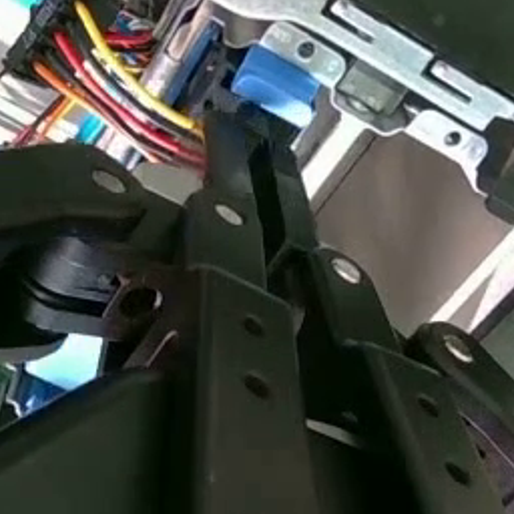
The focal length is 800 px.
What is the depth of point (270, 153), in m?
0.151
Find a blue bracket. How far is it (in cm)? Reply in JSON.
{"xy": [280, 77], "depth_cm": 15.7}
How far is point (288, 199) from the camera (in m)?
0.140
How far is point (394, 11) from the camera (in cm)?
13.4
